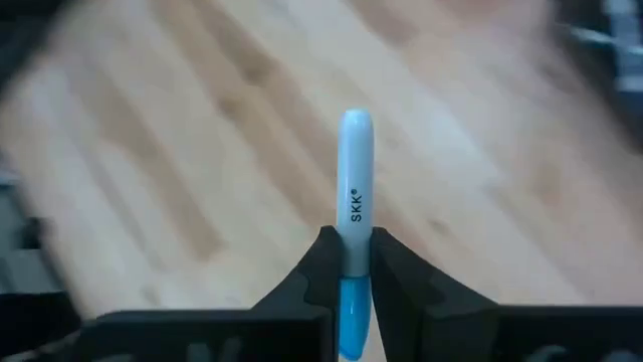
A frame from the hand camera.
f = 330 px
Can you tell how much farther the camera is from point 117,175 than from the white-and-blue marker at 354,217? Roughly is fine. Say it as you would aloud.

Thirty-two centimetres

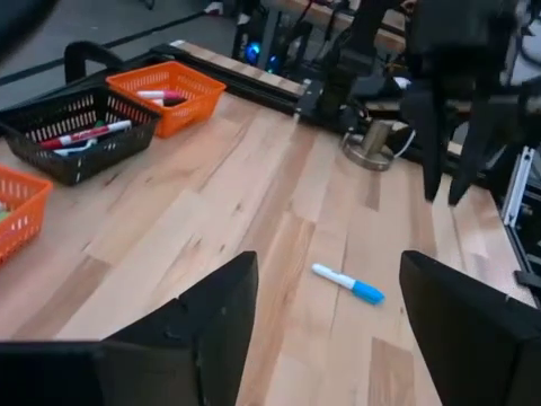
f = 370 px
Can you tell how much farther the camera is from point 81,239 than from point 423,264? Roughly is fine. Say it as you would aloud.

Twenty-nine centimetres

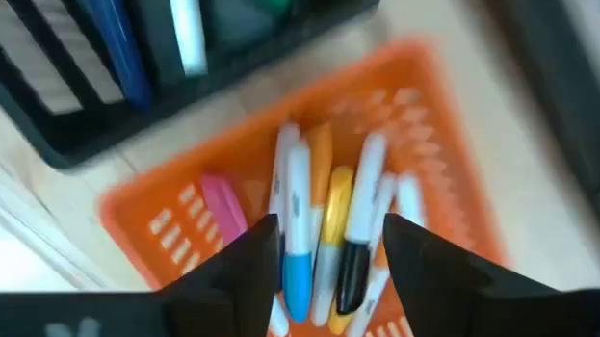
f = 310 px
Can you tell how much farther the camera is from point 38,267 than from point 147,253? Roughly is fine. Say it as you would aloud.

Five centimetres

